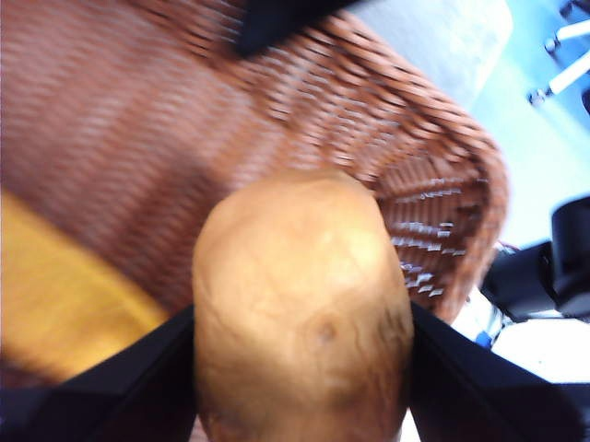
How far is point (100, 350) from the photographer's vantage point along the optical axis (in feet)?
0.678

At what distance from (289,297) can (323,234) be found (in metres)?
0.015

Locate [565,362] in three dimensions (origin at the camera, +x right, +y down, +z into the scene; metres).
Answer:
(0.253, 0.135, 0.403)

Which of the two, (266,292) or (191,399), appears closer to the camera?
(266,292)

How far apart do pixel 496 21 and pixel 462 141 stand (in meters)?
0.437

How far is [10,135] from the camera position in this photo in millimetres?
211

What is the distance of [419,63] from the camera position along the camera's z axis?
1.526ft

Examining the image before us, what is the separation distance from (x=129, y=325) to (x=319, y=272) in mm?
158

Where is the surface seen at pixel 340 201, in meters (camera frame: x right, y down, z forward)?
(0.009, -0.005, 0.097)

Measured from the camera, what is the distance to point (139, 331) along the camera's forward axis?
0.211 meters

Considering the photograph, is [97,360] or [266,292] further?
[97,360]

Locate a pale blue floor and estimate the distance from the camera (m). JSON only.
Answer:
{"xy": [544, 137], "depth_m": 1.515}

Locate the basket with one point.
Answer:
(139, 119)

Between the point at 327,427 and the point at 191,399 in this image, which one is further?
the point at 191,399

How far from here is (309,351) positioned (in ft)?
0.283

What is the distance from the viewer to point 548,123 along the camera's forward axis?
154.9 centimetres

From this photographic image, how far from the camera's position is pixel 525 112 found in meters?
1.516

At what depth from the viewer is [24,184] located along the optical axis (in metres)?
0.210

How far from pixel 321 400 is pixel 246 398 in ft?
0.053
